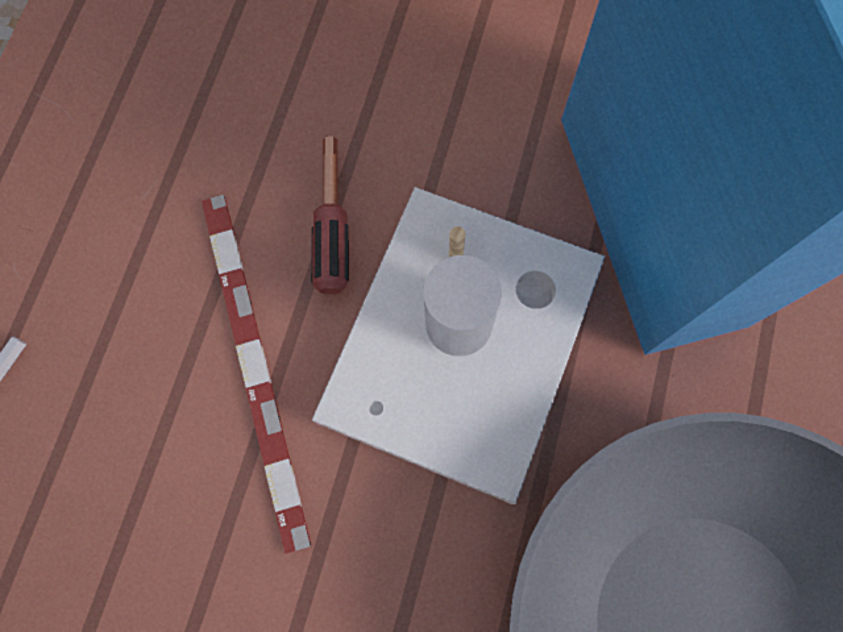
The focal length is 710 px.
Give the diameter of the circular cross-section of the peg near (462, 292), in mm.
30
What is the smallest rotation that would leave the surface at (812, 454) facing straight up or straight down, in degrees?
65
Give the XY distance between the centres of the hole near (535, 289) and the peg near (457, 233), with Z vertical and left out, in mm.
40
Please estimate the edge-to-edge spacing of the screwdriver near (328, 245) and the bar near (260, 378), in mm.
32
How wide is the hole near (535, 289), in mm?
18
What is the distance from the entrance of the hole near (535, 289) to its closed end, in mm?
12
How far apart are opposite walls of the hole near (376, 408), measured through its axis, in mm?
7
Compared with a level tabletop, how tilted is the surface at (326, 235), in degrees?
7
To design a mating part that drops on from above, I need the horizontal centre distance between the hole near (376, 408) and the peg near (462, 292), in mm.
53
